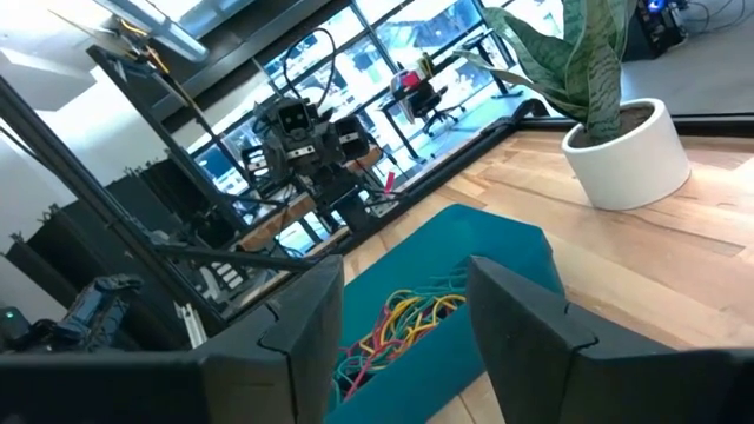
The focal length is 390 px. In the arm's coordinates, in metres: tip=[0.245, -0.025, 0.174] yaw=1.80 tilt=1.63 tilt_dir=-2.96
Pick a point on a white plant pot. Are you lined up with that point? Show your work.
White plant pot: at (632, 170)
Going straight down, the gripper lands: below the image
Offset right in the image ≈ 0.176 m
Offset up in the image ≈ 0.252 m
Image right, in the arm's axes = (cos(yaw), sin(yaw)) = (cos(1.80), sin(1.80)) = (-0.227, 0.974)
Image up, in the arm's axes = (-sin(yaw), cos(yaw)) = (-0.974, -0.227)
Move = offset right * image right + offset up * image up = 0.176 * (-0.227, 0.974) + 0.252 * (-0.974, -0.227) = (-0.285, 0.114) m
New position = tip + move = (0.245, -0.025) + (-0.285, 0.114) = (-0.040, 0.089) m
Length of the move = sqrt((-0.285)^2 + 0.114^2) = 0.307 m
Lined up (within 0.02 m)? 0.307 >= 0.02, so no
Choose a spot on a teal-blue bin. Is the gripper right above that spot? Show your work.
Teal-blue bin: at (428, 376)
Going straight down, the gripper lands: below the image
Offset right in the image ≈ -0.069 m
Offset up in the image ≈ 0.150 m
Image right, in the arm's axes = (cos(yaw), sin(yaw)) = (cos(1.80), sin(1.80)) = (-0.227, 0.974)
Image up, in the arm's axes = (-sin(yaw), cos(yaw)) = (-0.974, -0.227)
Move = offset right * image right + offset up * image up = -0.069 * (-0.227, 0.974) + 0.150 * (-0.974, -0.227) = (-0.130, -0.101) m
New position = tip + move = (0.245, -0.025) + (-0.130, -0.101) = (0.115, -0.126) m
Length of the move = sqrt((-0.130)^2 + (-0.101)^2) = 0.165 m
Lined up (within 0.02 m)? 0.165 >= 0.02, so no
